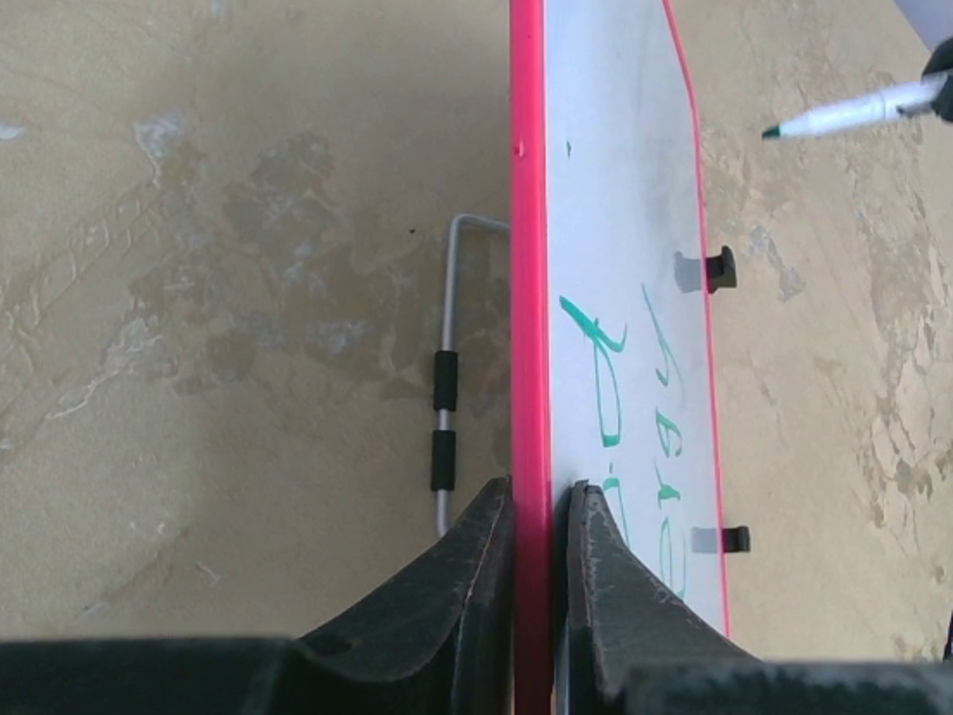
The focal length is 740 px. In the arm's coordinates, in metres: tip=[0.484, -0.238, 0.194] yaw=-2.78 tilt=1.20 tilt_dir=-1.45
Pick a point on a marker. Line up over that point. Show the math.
Marker: at (900, 102)
Spot straight below the gripper: (323, 544)
Offset right in the image: about 0.097 m
Offset up in the image: about 0.115 m
Image right, in the arm's axes = (cos(yaw), sin(yaw)) = (cos(-2.78), sin(-2.78)) = (-0.935, -0.354)
Image up, in the arm's axes = (-sin(yaw), cos(yaw)) = (0.354, -0.935)
Move = offset right * image right + offset up * image up = 0.097 * (-0.935, -0.354) + 0.115 * (0.354, -0.935) = (-0.050, -0.142) m
New position = tip + move = (0.484, -0.238) + (-0.050, -0.142) = (0.434, -0.380) m
Distance to move = sqrt((-0.050)^2 + (-0.142)^2) = 0.151 m
Already lined up (within 0.02 m)? 0.151 >= 0.02, so no
